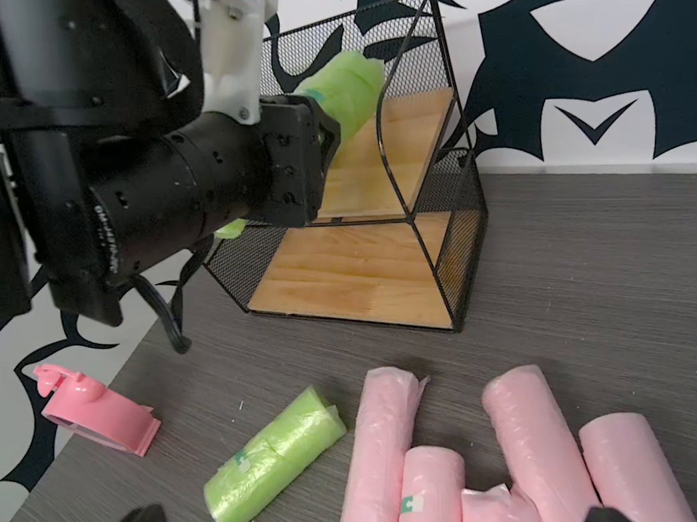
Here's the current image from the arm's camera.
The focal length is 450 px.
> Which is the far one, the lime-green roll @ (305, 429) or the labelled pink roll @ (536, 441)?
lime-green roll
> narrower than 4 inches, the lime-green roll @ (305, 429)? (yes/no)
Yes
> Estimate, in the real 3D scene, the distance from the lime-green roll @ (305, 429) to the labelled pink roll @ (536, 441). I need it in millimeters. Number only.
202
